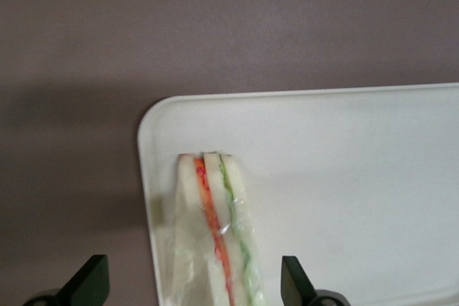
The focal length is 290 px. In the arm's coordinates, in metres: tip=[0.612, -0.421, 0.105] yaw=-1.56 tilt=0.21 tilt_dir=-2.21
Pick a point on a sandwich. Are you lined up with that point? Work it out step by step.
Sandwich: pixel (216, 245)
Where the gripper would land: (187, 204)
Offset right in the image ≈ 0.018 m
Offset up in the image ≈ -0.021 m
Image right, in the arm's axes = (cos(yaw), sin(yaw)) = (cos(-1.56), sin(-1.56)) = (0.011, -1.000)
Image up, in the arm's axes = (-sin(yaw), cos(yaw)) = (1.000, 0.011)
Move = offset right × image right + offset up × image up = 0.018 × (0.011, -1.000) + (-0.021) × (1.000, 0.011) = (-0.021, -0.018) m
Goal = tip + move = (0.612, -0.421) + (-0.021, -0.018) = (0.591, -0.439) m
Distance to move = √((-0.021)² + (-0.018)²) = 0.028 m
Lined up (within 0.02 m)? 0.028 ≥ 0.02, so no
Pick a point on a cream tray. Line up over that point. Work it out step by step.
Cream tray: pixel (368, 176)
Where the gripper would land: (187, 204)
Offset right in the image ≈ 0.181 m
Offset up in the image ≈ 0.001 m
Image right, in the arm's axes = (cos(yaw), sin(yaw)) = (cos(-1.56), sin(-1.56)) = (0.011, -1.000)
Image up, in the arm's axes = (-sin(yaw), cos(yaw)) = (1.000, 0.011)
Move = offset right × image right + offset up × image up = 0.181 × (0.011, -1.000) + 0.001 × (1.000, 0.011) = (0.003, -0.181) m
Goal = tip + move = (0.612, -0.421) + (0.003, -0.181) = (0.615, -0.602) m
Distance to move = √(0.003² + (-0.181)²) = 0.181 m
Lined up already (within 0.02 m)? 0.181 ≥ 0.02, so no
